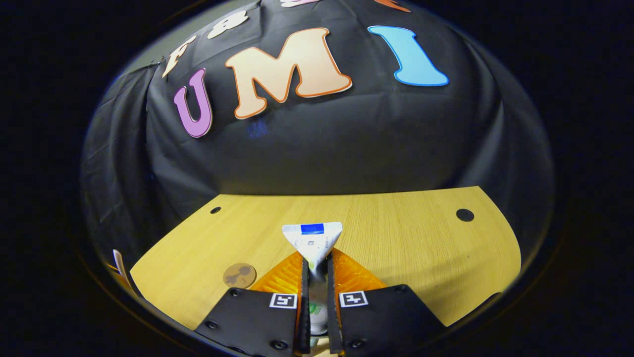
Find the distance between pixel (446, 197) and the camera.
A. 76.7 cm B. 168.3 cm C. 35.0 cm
C.
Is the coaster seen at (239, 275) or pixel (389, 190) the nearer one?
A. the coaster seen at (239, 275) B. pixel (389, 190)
A.
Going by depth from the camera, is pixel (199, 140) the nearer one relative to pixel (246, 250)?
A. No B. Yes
A.
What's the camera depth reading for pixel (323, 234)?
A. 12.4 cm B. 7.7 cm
A.
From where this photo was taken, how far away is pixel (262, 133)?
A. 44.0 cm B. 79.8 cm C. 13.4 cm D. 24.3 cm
A.
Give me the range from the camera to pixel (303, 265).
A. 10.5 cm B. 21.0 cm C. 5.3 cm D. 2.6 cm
A.
